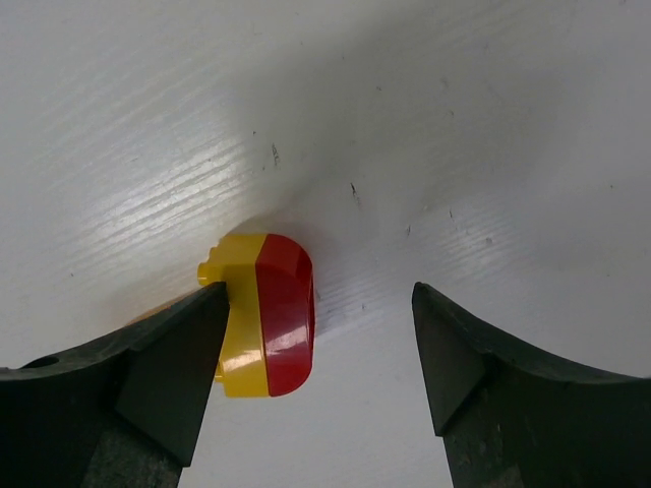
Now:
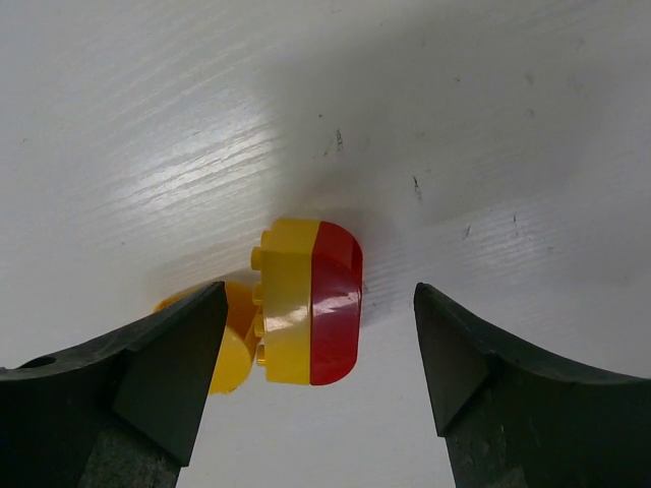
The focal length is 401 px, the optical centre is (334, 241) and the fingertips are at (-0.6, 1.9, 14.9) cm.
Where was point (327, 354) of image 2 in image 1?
[282, 363]
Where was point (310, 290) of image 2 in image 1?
[259, 302]
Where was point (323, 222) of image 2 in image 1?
[270, 234]
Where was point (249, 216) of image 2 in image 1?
[196, 236]
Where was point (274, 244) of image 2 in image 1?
[222, 259]
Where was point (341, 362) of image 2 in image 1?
[297, 370]
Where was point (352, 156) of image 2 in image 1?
[289, 168]
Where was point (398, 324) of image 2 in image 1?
[354, 329]
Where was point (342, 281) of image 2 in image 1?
[292, 290]
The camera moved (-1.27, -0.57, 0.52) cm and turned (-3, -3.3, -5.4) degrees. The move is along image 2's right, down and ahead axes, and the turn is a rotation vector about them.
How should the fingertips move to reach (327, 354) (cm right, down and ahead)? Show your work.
Match in image 1: (282, 363)
Lens distortion: small
Corrected for the turn = (282, 363) rotated by (3, 3.3, 5.4) degrees = (296, 336)
Shift in x = 296 − 327 = -31 px
Pixels from centre = 296 − 334 = -38 px
Depth = (focal length × move right − pixels from centre × move ahead) ÷ shift = (401 × (-1.27) − (-38) × 0.52) ÷ (-31) = (-509.27 − (-19.76)) ÷ (-31) = -489.51 ÷ (-31) = 15.8 cm
Right of the camera = (x − centre x) × depth ÷ focal length = (327 − 334) × 15.8 ÷ 401 = -0.3 cm
Down from the camera = (y − centre y) × depth ÷ focal length = (354 − 241) × 15.8 ÷ 401 = 4.5 cm
From the fingertips = (right, down, depth) − fingertips = (-0.3, 4.5, 15.8) − (-0.6, 1.9, 14.9) = (0.3, 2.6, 0.9) cm
Between the fingers? no
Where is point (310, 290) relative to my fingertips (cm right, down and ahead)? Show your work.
Match in image 1: (259, 302)
Lens distortion: small
Corrected for the turn = (259, 302) rotated by (3, 3.3, 5.4) degrees = (279, 274)
Shift in x = 279 − 310 = -31 px
Pixels from centre = 279 − 334 = -55 px
Depth = (focal length × move right − pixels from centre × move ahead) ÷ shift = (401 × (-1.27) − (-55) × 0.52) ÷ (-31) = (-509.27 − (-28.6)) ÷ (-31) = -480.67 ÷ (-31) = 15.5 cm
Right of the camera = (x − centre x) × depth ÷ focal length = (310 − 334) × 15.5 ÷ 401 = -0.9 cm
Down from the camera = (y − centre y) × depth ÷ focal length = (290 − 241) × 15.5 ÷ 401 = 1.9 cm
From the fingertips = (right, down, depth) − fingertips = (-0.9, 1.9, 15.5) − (-0.6, 1.9, 14.9) = (-0.3, 0.0, 0.6) cm
Between the fingers? yes
